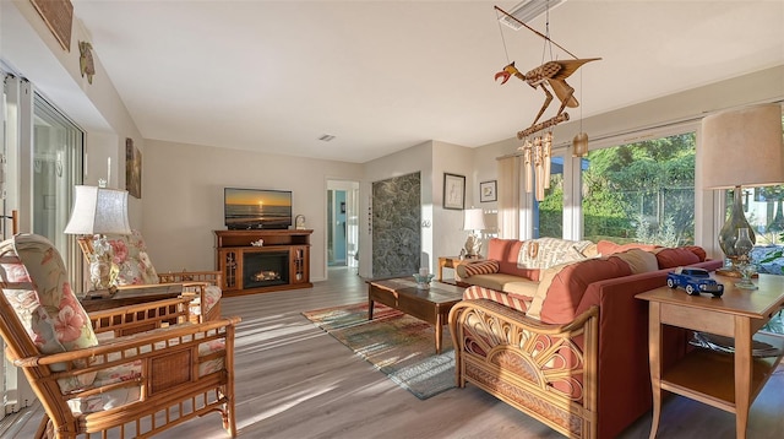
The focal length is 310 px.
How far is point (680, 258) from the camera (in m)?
2.08
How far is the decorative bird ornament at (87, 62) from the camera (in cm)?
205.3
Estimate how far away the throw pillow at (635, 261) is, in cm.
176.8
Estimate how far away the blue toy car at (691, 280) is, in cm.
145.1
